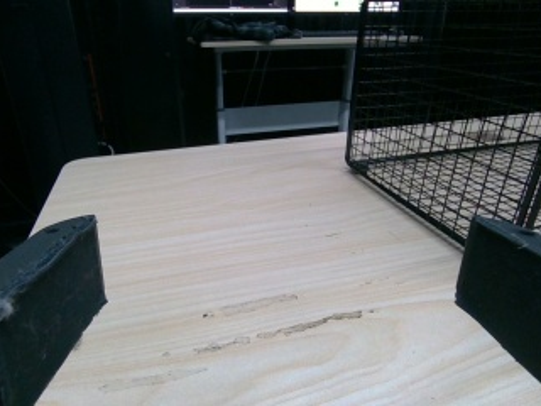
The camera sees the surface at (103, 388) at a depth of 16.3 cm.
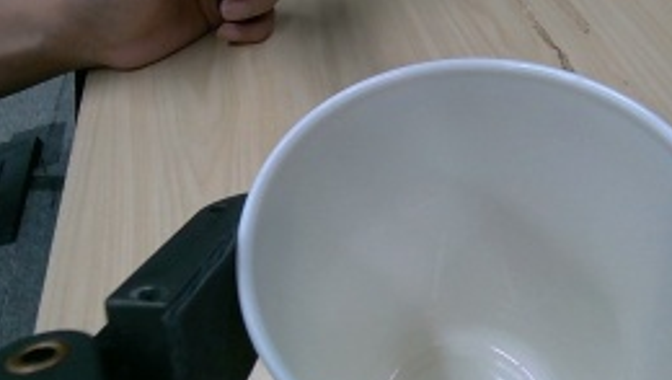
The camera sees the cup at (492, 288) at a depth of 12.2 cm.
